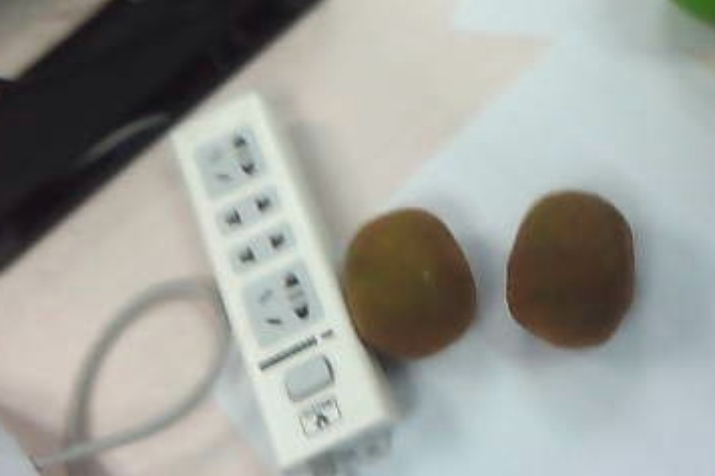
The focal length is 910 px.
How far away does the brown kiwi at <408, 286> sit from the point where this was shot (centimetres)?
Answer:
40.5 centimetres
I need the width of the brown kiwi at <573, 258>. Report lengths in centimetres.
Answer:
5.6 centimetres
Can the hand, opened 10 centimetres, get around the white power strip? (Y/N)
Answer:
Y
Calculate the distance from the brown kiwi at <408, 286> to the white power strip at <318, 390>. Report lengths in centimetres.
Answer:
6.4 centimetres
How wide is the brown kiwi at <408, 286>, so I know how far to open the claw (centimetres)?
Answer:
5.9 centimetres
